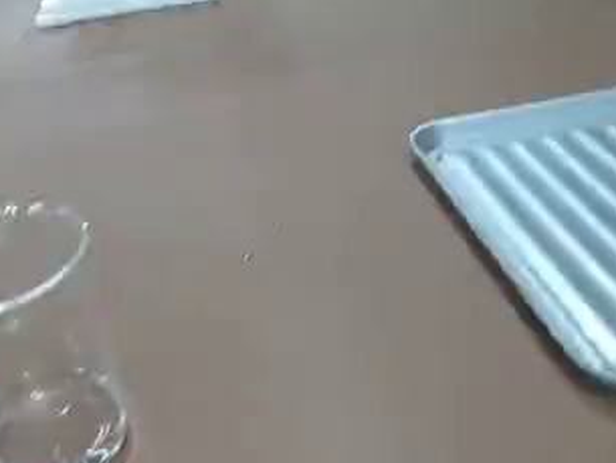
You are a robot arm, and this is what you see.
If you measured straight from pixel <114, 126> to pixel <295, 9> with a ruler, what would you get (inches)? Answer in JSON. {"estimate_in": 11.6}
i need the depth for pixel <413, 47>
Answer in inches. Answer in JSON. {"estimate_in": 27.5}
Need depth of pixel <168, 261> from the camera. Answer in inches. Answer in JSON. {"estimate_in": 17.4}
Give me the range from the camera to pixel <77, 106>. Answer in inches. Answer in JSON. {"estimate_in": 26.4}
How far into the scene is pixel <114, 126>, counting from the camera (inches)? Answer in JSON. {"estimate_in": 24.4}
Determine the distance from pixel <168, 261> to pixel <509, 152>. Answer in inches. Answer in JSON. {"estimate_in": 8.7}
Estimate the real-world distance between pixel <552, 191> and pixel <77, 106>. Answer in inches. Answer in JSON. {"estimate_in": 15.9}
